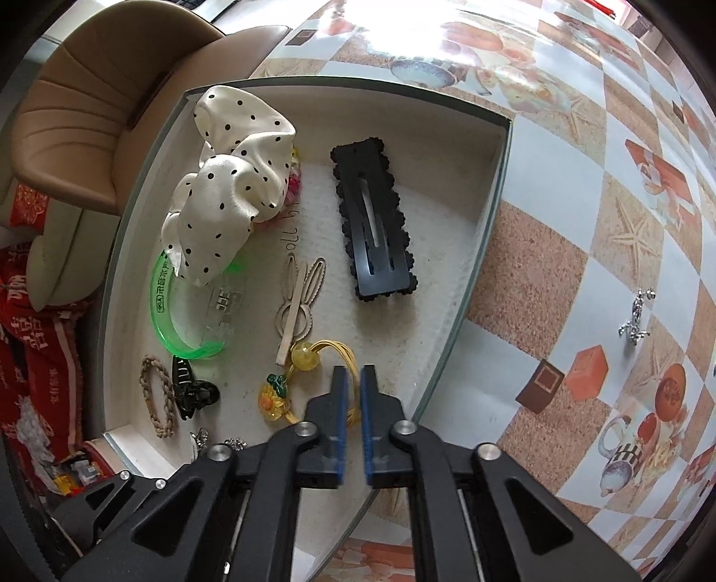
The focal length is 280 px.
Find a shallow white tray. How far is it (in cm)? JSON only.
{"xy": [446, 146], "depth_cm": 11.5}
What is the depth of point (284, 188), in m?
0.12
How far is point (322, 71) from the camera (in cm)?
14.0
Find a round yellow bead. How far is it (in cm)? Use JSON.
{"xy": [304, 358], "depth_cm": 12.6}
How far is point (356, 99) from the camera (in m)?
0.11
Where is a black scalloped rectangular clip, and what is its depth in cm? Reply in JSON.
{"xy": [376, 237], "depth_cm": 12.0}
